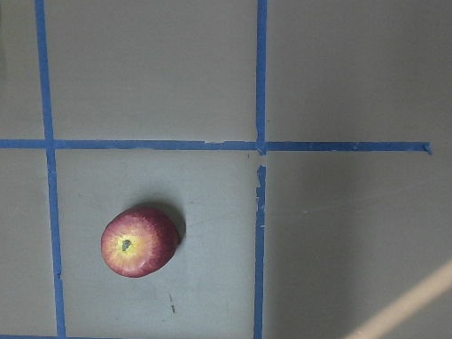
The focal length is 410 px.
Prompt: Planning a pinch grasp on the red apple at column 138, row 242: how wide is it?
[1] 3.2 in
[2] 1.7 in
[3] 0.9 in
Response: [1] 3.2 in

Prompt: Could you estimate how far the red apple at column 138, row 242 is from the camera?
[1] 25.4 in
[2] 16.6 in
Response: [2] 16.6 in

